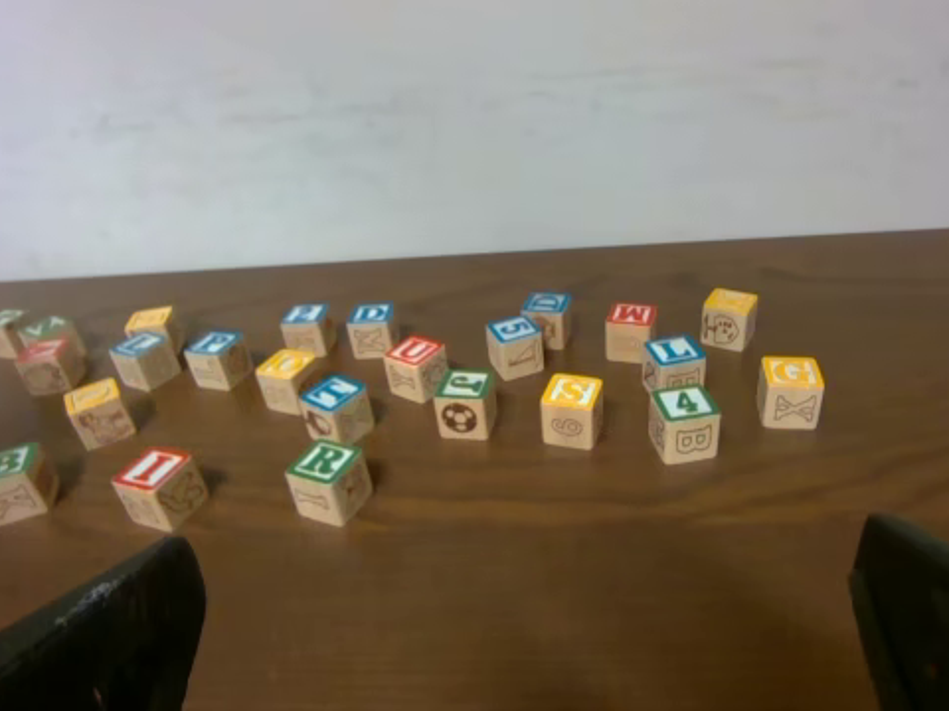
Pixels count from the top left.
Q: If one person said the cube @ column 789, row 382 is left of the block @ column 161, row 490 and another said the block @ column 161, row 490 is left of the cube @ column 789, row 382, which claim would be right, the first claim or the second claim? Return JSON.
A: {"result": "the second claim"}
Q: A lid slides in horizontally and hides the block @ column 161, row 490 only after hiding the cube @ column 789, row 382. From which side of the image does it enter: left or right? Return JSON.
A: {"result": "right"}
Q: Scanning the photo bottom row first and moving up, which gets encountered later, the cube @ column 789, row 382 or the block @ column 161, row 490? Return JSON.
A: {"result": "the cube"}
